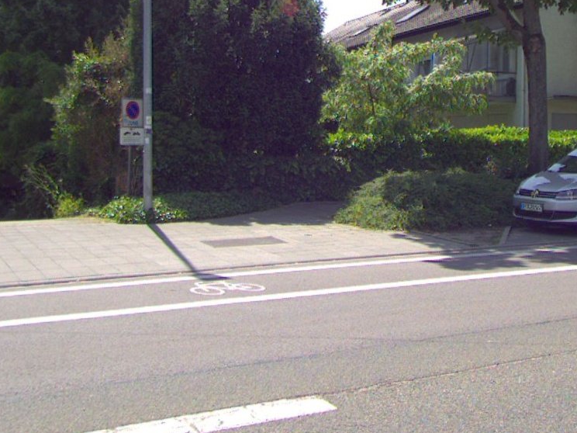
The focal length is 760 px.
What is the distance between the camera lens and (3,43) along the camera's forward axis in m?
26.8

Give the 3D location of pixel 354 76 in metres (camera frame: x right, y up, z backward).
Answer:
(1.79, 3.66, -20.49)

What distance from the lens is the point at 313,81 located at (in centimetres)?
1778

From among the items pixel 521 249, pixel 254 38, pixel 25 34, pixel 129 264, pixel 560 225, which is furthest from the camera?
pixel 25 34

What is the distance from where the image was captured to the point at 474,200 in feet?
49.7

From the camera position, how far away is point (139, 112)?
46.0 ft

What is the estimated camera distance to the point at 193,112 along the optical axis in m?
18.3

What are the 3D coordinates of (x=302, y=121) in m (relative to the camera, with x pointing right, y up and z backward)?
(0.32, 2.15, -17.90)

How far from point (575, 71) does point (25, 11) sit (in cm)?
1994

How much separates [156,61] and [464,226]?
8092 millimetres

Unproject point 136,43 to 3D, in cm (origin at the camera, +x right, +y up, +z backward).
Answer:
(-335, 369, -1671)

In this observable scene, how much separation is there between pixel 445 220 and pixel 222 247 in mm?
4999

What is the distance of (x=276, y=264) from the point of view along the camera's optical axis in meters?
9.73

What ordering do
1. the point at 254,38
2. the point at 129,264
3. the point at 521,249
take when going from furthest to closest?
the point at 254,38
the point at 521,249
the point at 129,264

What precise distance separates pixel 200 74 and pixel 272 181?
3051mm

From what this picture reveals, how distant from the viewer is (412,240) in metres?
12.0

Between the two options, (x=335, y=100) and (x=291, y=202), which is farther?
(x=335, y=100)

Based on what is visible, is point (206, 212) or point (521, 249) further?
point (206, 212)

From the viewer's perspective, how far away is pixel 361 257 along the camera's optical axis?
1040 centimetres

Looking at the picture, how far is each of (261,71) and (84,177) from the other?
25.6ft

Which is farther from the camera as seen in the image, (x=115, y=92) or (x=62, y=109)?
(x=62, y=109)

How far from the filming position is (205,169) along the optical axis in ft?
55.3

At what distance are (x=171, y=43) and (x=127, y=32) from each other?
53.3 inches
